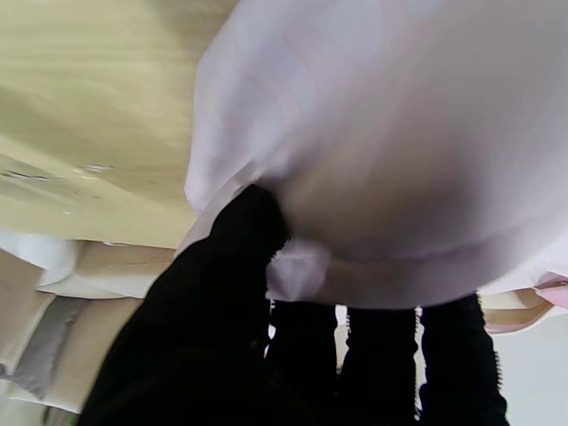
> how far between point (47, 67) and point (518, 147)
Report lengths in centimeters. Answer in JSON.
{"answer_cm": 19.2}
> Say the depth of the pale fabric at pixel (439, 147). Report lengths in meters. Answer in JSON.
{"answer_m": 0.095}
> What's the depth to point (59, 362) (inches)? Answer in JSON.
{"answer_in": 27.1}
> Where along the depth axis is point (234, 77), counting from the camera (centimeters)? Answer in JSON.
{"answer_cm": 10.2}
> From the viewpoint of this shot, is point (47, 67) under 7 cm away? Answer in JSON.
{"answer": false}
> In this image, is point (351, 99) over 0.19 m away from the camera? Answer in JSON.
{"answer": false}
